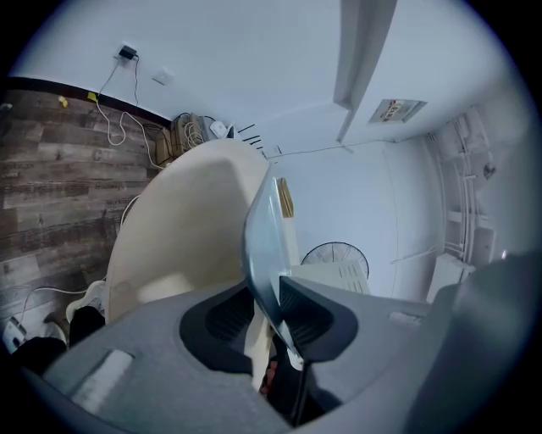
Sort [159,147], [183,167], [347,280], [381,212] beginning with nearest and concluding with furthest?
[183,167]
[347,280]
[159,147]
[381,212]

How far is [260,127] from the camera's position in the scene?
1.079m

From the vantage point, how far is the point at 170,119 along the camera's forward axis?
26.89 inches

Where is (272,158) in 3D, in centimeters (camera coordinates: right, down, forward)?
(6.6, -77.5, 164.6)

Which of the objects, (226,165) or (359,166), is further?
(359,166)

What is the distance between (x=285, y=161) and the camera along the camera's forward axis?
1.619 metres

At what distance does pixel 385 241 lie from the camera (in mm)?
1440

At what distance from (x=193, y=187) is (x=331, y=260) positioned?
150.5cm

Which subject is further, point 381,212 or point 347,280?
point 381,212

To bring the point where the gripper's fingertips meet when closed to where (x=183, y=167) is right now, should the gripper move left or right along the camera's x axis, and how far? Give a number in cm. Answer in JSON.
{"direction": "left", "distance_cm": 11.3}

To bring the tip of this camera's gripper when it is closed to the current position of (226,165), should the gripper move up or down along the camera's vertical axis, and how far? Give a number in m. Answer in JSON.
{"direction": "up", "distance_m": 0.148}

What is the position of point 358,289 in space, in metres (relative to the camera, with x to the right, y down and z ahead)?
(0.249, 0.203, 0.276)

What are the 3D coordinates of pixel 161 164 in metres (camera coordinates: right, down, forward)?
(-0.707, -0.342, 0.675)

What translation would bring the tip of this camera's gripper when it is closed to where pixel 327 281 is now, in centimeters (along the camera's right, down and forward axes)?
(17.1, 14.6, 22.6)

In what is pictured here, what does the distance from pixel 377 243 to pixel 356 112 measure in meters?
1.673

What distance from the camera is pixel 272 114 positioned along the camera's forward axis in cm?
95.5

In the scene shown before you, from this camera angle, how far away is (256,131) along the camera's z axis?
3.709 ft

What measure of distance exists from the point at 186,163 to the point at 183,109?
99.5cm

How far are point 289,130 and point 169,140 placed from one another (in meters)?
1.090

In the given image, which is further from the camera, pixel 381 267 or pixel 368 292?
pixel 381 267

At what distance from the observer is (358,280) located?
0.980ft

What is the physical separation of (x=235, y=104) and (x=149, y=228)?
1.088 m

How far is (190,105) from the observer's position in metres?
0.652

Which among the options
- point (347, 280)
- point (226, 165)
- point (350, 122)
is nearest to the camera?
point (226, 165)

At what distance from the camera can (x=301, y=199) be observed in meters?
1.667

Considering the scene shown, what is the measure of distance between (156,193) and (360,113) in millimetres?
1442

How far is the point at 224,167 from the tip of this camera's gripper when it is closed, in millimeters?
200
